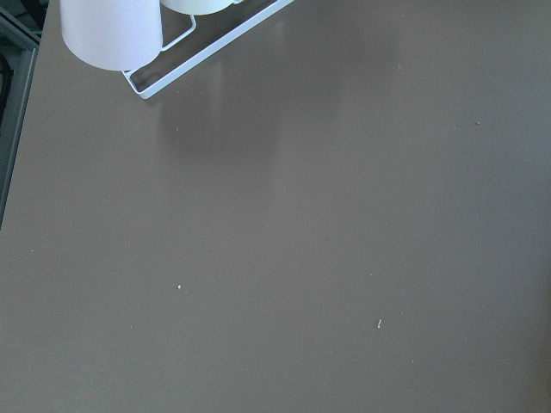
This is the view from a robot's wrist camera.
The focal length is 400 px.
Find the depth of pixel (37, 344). ~38 centimeters
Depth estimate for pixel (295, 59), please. ~39 centimeters
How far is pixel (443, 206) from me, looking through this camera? ~37 centimeters
